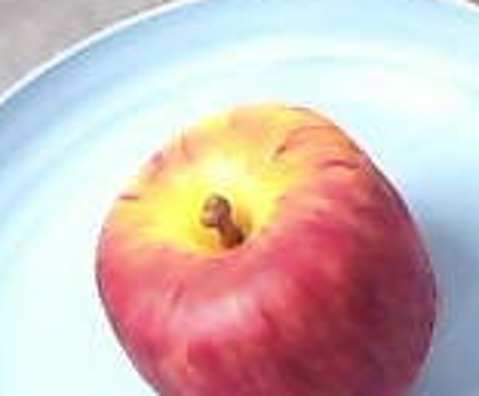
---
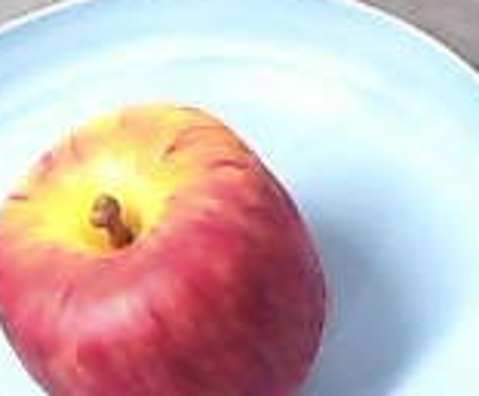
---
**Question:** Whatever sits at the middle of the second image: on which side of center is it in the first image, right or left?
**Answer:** right

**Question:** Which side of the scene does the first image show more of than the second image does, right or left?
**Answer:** left

